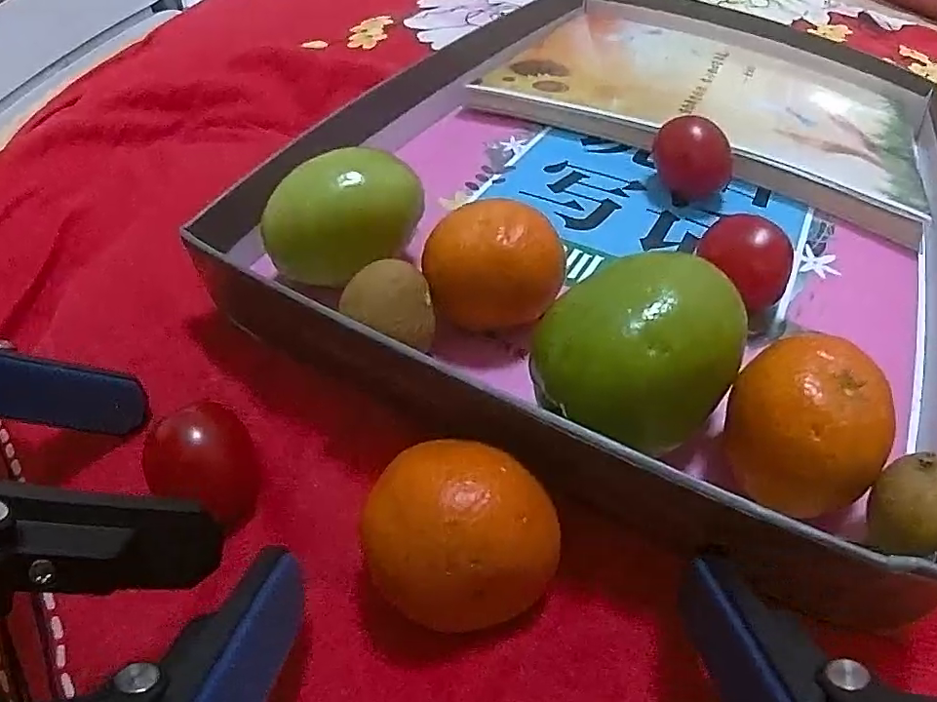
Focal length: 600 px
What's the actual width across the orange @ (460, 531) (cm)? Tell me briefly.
Looks like 4.1 centimetres.
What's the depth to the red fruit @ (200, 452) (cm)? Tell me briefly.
That's 13.5 centimetres.
